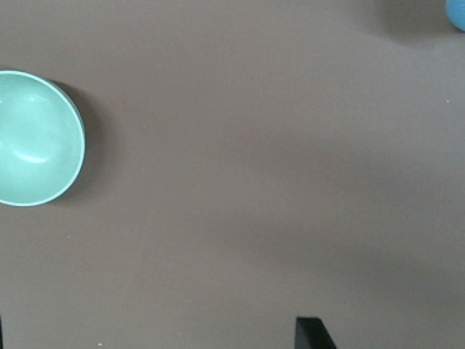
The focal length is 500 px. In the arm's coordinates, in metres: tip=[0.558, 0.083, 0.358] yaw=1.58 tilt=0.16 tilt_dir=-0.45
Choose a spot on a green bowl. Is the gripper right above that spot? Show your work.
Green bowl: pixel (16, 128)
Going straight down, the gripper lands at: (196, 112)
Error right in the image ≈ -0.190 m
Error up in the image ≈ -0.014 m
Image right, in the arm's axes = (cos(yaw), sin(yaw)) = (cos(1.58), sin(1.58)) = (-0.009, 1.000)
Image up, in the arm's axes = (-sin(yaw), cos(yaw)) = (-1.000, -0.009)
Move = error right × image right + error up × image up = -0.190 × (-0.009, 1.000) + (-0.014) × (-1.000, -0.009) = (0.016, -0.190) m
Goal = tip + move = (0.558, 0.083) + (0.016, -0.190) = (0.574, -0.107) m
Distance to move = √(0.016² + (-0.190)²) = 0.191 m
Lined up (within 0.02 m)? 0.191 ≥ 0.02, so no
